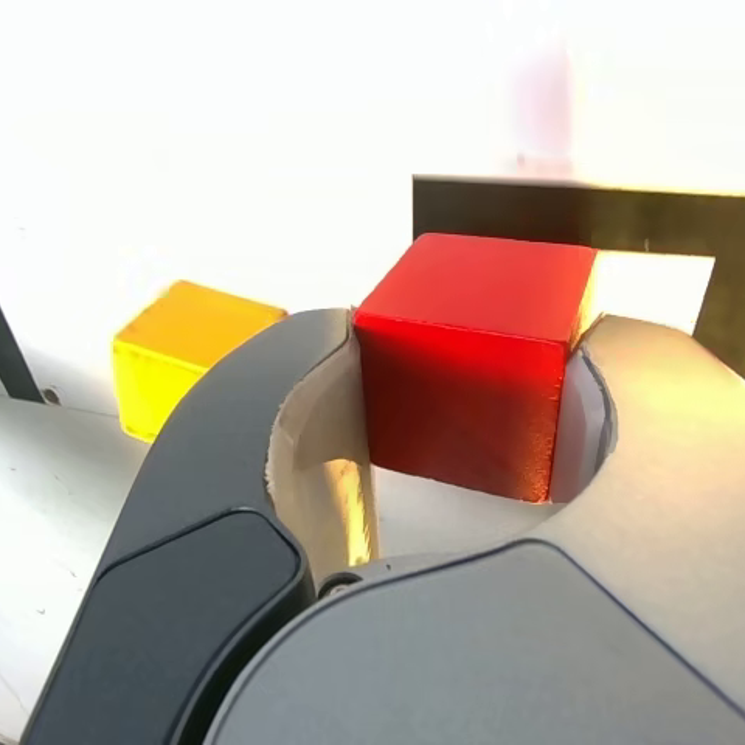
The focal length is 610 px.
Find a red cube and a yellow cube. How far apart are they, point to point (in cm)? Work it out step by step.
Red cube: pixel (477, 412), depth ≈ 10.9 cm
Yellow cube: pixel (193, 325), depth ≈ 18.9 cm
Difference in the image plane ≈ 7.7 cm
Depth difference = 18.9 - 10.9 = 8.0 cm
Distance = sqrt(difference in the image plane^2 + depth difference^2) = sqrt(7.7^2 + 8.0^2) = 11.1 cm
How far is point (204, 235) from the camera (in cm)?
19.6
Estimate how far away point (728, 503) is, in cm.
6.5
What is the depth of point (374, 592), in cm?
6.0
